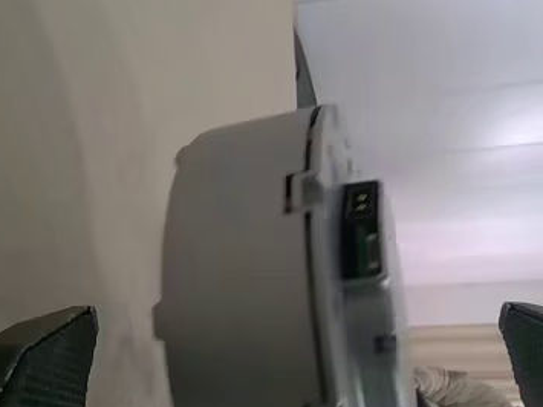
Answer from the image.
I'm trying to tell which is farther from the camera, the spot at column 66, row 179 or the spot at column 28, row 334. The spot at column 66, row 179 sits farther back.
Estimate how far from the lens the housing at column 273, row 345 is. It's 3.6 in away.
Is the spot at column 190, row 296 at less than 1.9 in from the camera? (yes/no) no
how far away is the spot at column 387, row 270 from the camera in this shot I'd estimate 4.0 in.
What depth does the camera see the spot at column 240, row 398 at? Around 3.7 in.
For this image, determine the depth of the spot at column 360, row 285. Roughly 3.9 in from the viewpoint.
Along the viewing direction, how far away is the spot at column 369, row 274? 3.9 in.
